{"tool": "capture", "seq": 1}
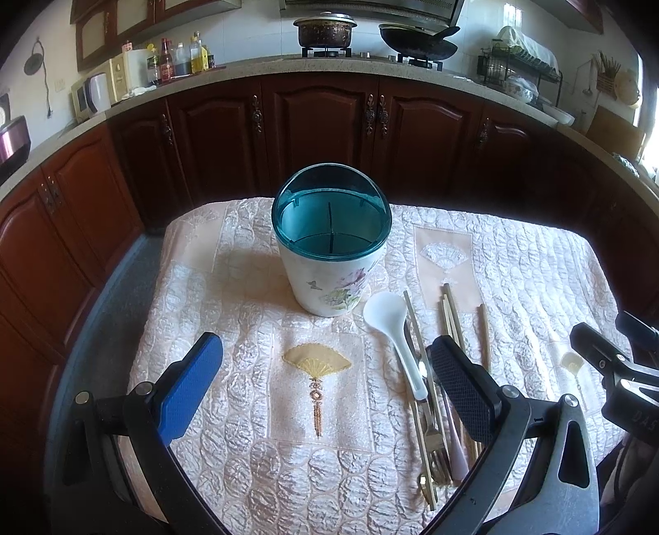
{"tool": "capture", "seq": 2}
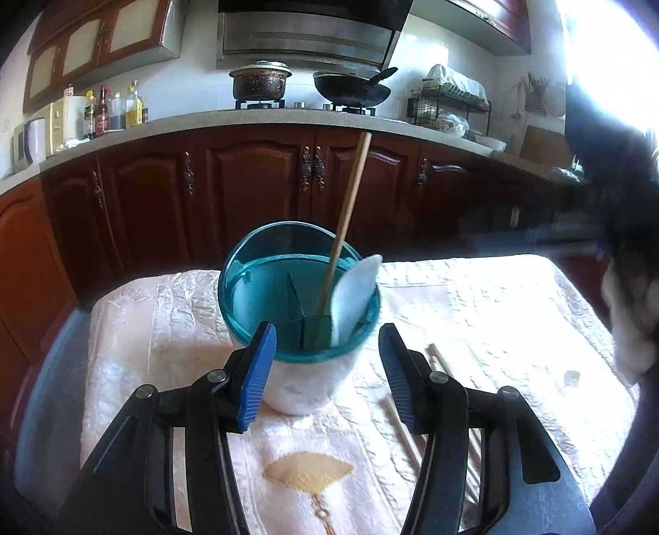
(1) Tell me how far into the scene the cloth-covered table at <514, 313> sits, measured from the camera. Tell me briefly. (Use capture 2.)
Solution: Roughly 0.344 meters from the viewpoint.
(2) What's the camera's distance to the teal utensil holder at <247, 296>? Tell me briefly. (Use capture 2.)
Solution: Around 0.205 meters.
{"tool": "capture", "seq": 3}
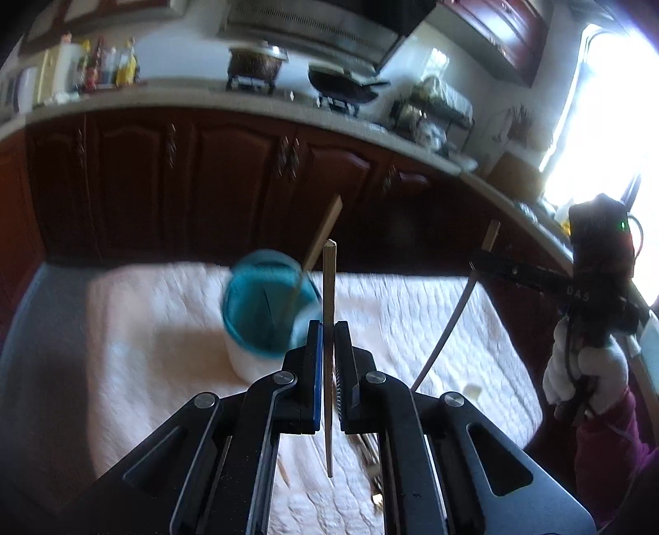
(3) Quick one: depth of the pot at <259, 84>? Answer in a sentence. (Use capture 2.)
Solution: It's roughly 0.738 meters from the lens.
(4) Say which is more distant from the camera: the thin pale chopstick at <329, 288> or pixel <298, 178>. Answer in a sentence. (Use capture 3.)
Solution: I think pixel <298, 178>.
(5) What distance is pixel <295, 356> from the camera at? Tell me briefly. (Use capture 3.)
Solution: About 0.096 meters.
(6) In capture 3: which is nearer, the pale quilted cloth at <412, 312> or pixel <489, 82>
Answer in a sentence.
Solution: The nearer one is the pale quilted cloth at <412, 312>.
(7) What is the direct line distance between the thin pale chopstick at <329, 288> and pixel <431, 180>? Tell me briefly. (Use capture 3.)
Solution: Just about 1.136 meters.
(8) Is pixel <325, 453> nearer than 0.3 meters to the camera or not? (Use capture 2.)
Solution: yes
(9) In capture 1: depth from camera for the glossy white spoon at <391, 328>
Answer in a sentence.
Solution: The camera is 0.294 meters from the glossy white spoon at <391, 328>.
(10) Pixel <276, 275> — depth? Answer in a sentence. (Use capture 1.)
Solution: It's about 0.336 meters away.
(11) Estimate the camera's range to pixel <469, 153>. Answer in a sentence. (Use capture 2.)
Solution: It's 0.871 meters away.
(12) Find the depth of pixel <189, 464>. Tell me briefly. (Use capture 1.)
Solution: 0.169 meters.
